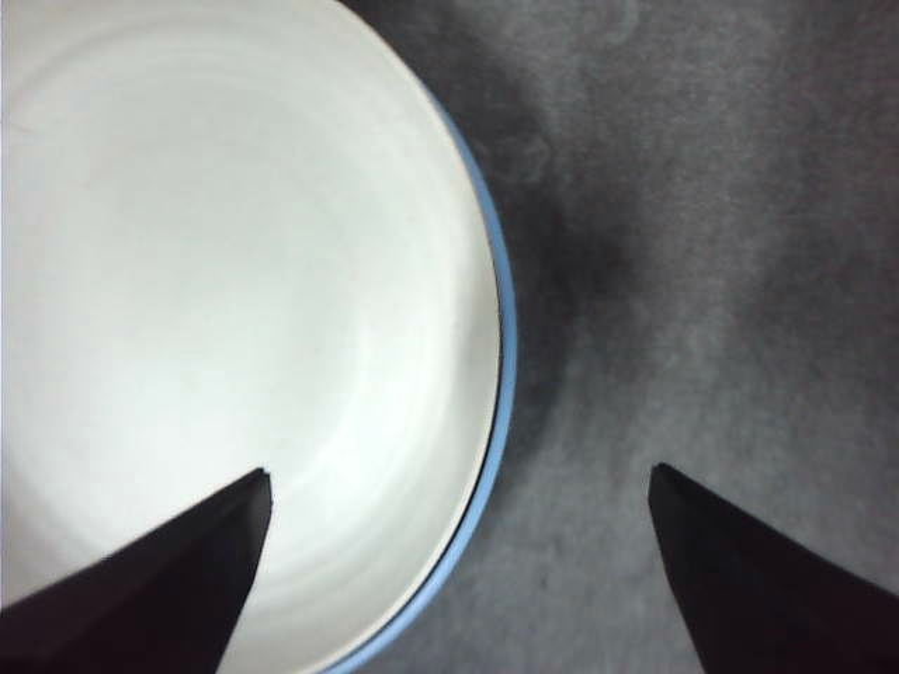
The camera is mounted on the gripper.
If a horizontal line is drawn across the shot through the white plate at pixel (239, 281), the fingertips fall below it.
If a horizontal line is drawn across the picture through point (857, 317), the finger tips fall below it.
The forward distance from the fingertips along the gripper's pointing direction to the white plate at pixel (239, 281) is 8.3 cm.
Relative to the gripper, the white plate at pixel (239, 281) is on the left.
